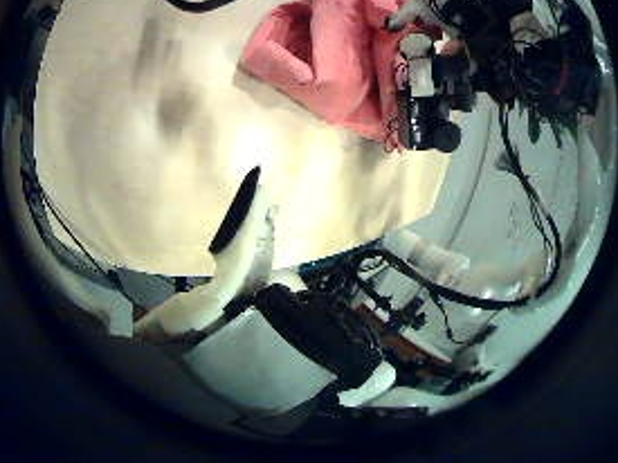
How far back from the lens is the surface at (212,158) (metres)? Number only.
0.158
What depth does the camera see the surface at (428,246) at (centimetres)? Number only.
53.1
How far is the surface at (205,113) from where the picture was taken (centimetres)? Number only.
12.3
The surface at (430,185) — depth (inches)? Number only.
23.5
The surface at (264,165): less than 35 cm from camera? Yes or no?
Yes
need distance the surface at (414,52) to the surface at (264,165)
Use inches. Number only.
8.6
